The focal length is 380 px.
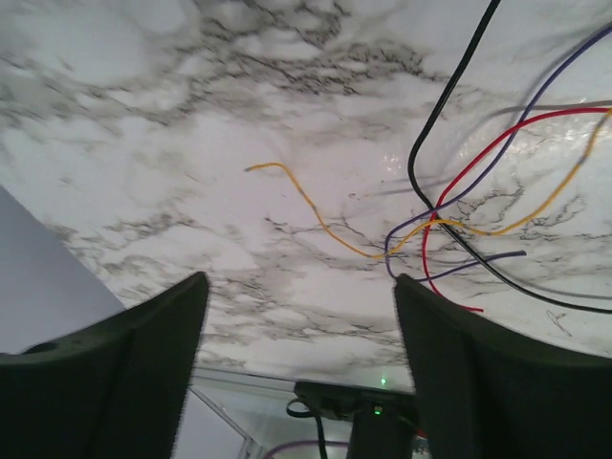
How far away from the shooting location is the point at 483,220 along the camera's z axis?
0.196 m

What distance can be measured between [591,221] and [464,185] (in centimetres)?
6.1

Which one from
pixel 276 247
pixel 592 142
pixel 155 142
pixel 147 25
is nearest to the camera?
pixel 592 142

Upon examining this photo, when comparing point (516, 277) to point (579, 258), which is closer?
point (579, 258)

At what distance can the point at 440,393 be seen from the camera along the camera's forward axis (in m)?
0.097

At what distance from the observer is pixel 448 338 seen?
0.090 m

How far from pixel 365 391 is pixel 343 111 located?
0.982 feet

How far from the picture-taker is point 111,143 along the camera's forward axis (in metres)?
0.243

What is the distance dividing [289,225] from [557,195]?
0.482 ft

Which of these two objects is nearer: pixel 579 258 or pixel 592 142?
pixel 592 142

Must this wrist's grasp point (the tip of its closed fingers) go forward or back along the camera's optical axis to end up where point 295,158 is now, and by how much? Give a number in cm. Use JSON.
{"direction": "forward", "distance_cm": 5.6}

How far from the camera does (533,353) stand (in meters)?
0.068

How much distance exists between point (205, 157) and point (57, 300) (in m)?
0.299

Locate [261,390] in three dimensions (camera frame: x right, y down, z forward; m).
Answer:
(-0.056, 0.204, 0.475)

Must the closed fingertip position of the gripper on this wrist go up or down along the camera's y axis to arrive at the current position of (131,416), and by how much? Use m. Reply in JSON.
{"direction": "down", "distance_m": 0.023}

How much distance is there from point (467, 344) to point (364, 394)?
32.8 cm

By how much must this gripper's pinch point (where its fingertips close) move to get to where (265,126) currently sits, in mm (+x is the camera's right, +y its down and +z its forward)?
(-15, -73, 47)

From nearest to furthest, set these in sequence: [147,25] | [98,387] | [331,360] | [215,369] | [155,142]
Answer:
1. [98,387]
2. [147,25]
3. [155,142]
4. [331,360]
5. [215,369]

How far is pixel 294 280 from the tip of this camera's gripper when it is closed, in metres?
0.138

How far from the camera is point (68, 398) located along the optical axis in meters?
0.060

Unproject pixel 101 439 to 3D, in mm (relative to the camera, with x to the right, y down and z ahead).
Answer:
(-39, 40, 71)

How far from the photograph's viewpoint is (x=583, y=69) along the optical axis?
0.137 meters

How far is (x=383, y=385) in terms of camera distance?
36.1cm

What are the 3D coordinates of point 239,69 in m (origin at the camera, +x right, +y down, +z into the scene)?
(-0.032, -0.077, 0.179)

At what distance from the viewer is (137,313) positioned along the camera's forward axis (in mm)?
99

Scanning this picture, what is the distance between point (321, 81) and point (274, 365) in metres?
0.324
